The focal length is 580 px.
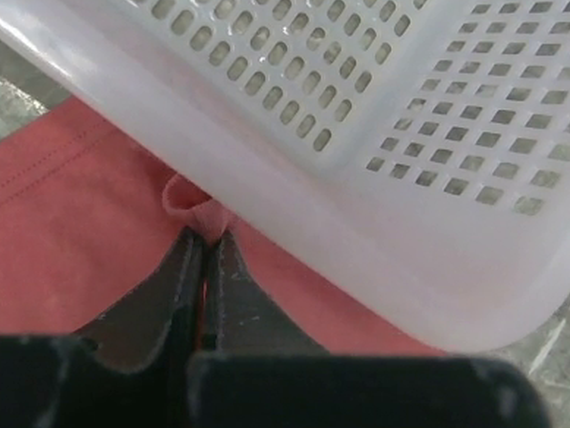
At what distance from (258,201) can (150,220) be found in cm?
10.1

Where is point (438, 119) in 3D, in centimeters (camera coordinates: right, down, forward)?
(6.0, -3.7, 22.7)

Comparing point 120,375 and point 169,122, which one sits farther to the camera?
point 169,122

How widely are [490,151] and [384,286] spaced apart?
3.21 inches

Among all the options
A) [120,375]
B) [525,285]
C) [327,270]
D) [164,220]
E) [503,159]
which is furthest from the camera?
[164,220]

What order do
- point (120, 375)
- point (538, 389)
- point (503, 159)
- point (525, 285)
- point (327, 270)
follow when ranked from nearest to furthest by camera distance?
point (120, 375)
point (327, 270)
point (525, 285)
point (503, 159)
point (538, 389)

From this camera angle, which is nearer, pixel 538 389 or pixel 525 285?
pixel 525 285

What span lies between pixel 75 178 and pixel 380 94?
0.13 metres

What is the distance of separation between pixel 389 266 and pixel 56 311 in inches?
5.28

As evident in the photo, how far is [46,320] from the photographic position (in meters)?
0.21

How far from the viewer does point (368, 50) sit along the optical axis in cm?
24.8

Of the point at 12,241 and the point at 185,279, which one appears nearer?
the point at 185,279

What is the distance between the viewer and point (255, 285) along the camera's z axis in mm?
105

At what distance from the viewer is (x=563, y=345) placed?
31.5 centimetres

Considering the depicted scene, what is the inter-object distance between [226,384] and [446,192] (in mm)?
180

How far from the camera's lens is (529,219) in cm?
17.7

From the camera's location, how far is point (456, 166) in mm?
207

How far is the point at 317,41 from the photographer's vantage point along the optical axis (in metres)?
0.24

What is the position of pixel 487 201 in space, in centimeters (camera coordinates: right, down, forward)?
(6.5, -0.4, 19.1)

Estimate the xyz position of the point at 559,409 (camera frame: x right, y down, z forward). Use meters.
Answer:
(0.142, 0.101, 0.319)

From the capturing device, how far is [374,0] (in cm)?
25.0

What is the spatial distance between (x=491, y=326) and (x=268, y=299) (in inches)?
3.37

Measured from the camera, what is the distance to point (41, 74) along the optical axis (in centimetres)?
20.6
